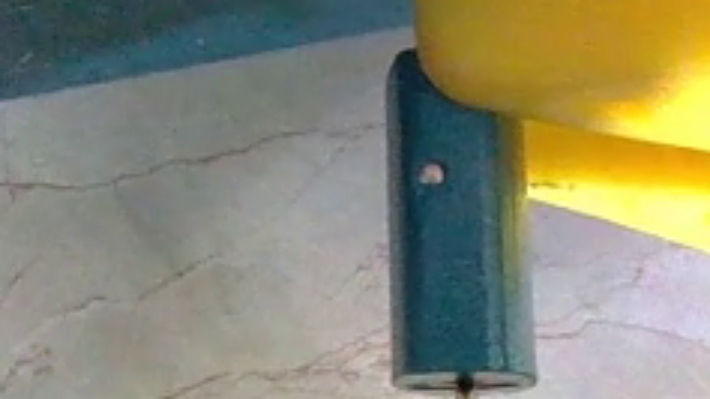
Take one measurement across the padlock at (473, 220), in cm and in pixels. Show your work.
Real size: about 1.0 cm
Endpoints: (387, 224), (521, 218)
Size in the image = sqrt((521 - 387)^2 + (224 - 218)^2) = 134 px
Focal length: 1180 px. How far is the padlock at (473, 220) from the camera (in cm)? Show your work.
Depth = focal length * real size / size in the image = 1180 * 1.0 / 134 = 8.8 cm
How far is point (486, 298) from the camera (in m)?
0.088
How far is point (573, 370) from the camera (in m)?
0.161
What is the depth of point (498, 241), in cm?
8.9
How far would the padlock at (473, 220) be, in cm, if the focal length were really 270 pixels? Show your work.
Depth = focal length * real size / size in the image = 270 * 1.0 / 134 = 2.0 cm
